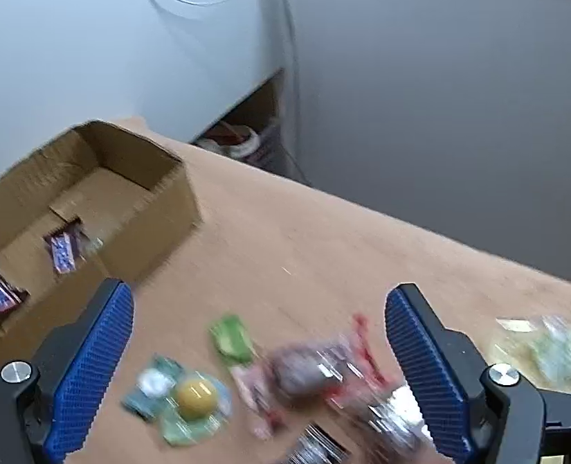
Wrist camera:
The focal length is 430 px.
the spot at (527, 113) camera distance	59.4 cm.
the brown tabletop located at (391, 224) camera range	34.5 cm.
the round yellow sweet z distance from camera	24.4 cm.
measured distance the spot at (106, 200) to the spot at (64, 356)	34.6 cm.
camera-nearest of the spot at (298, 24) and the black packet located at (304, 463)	The black packet located at (304, 463).
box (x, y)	(148, 237)
